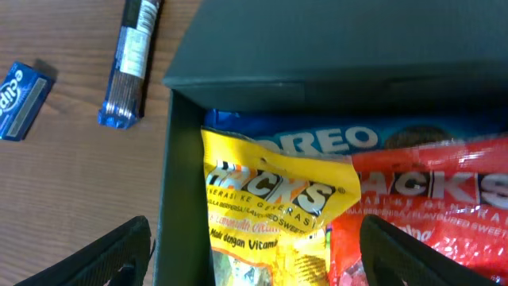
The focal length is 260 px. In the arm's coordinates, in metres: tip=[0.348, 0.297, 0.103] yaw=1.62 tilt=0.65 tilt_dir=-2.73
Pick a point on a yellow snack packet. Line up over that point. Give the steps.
Yellow snack packet: pixel (278, 195)
Spot straight below the gripper: (274, 219)
Offset right in the image ~ 0.003 m
Offset up in the image ~ 0.013 m
Image right, in the arm's axes = (cos(yaw), sin(yaw)) = (cos(1.62), sin(1.62)) = (-0.049, 0.999)
Image up, in the arm's axes = (-sin(yaw), cos(yaw)) = (-0.999, -0.049)
Move = offset right * image right + offset up * image up = 0.003 * (-0.049, 0.999) + 0.013 * (-0.999, -0.049) = (-0.013, 0.002) m
Goal = tip + move = (0.348, 0.297) + (-0.013, 0.002) = (0.335, 0.299) m
Length of the move = sqrt((-0.013)**2 + 0.002**2) = 0.013 m
Already lined up (within 0.02 m)? 0.013 < 0.02, so yes
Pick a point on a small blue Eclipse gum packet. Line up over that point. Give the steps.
Small blue Eclipse gum packet: pixel (25, 87)
Spot straight below the gripper: (274, 219)
Offset right in the image ~ -0.259 m
Offset up in the image ~ 0.114 m
Image right, in the arm's axes = (cos(yaw), sin(yaw)) = (cos(1.62), sin(1.62)) = (-0.049, 0.999)
Image up, in the arm's axes = (-sin(yaw), cos(yaw)) = (-0.999, -0.049)
Move = offset right * image right + offset up * image up = -0.259 * (-0.049, 0.999) + 0.114 * (-0.999, -0.049) = (-0.101, -0.264) m
Goal = tip + move = (0.348, 0.297) + (-0.101, -0.264) = (0.247, 0.033) m
Length of the move = sqrt((-0.101)**2 + (-0.264)**2) = 0.283 m
Already lined up (within 0.02 m)? 0.283 >= 0.02, so no
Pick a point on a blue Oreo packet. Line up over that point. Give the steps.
Blue Oreo packet: pixel (311, 135)
Spot straight below the gripper: (274, 219)
Offset right in the image ~ 0.021 m
Offset up in the image ~ 0.049 m
Image right, in the arm's axes = (cos(yaw), sin(yaw)) = (cos(1.62), sin(1.62)) = (-0.049, 0.999)
Image up, in the arm's axes = (-sin(yaw), cos(yaw)) = (-0.999, -0.049)
Move = offset right * image right + offset up * image up = 0.021 * (-0.049, 0.999) + 0.049 * (-0.999, -0.049) = (-0.050, 0.019) m
Goal = tip + move = (0.348, 0.297) + (-0.050, 0.019) = (0.298, 0.316) m
Length of the move = sqrt((-0.050)**2 + 0.019**2) = 0.053 m
Already lined up (within 0.02 m)? 0.053 >= 0.02, so no
